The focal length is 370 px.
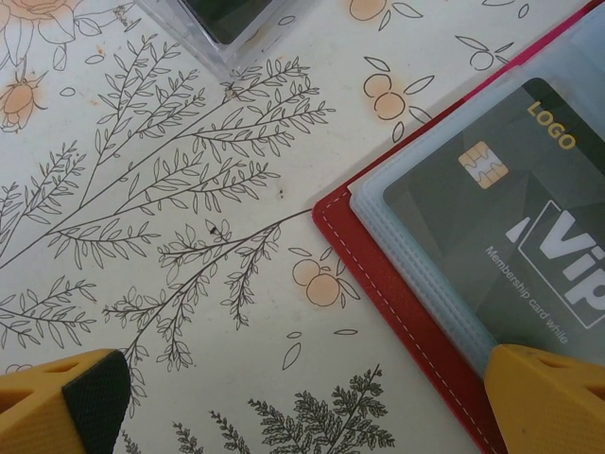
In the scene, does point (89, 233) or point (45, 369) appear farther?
point (89, 233)

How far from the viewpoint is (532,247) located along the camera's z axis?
97mm

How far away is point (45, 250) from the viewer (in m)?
0.131

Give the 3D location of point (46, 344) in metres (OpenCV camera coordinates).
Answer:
(-0.086, 0.040, 0.126)

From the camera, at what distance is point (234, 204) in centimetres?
12.2

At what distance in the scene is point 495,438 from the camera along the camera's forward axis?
0.099m

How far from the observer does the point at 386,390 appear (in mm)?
108

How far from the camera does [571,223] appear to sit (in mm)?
96

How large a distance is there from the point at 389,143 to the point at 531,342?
0.068m

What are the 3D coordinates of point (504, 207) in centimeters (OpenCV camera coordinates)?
(5.5, -0.5, 9.9)

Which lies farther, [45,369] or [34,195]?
[34,195]

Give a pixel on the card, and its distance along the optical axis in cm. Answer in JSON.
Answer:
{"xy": [510, 218], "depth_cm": 9.8}

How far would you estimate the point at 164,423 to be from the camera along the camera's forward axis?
11.7 cm

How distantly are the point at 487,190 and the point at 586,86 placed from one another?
40 mm

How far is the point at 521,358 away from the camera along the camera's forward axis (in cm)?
8.0

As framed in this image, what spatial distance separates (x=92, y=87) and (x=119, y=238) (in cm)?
5.8

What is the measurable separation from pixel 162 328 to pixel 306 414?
53 millimetres

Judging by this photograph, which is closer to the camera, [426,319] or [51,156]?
[426,319]
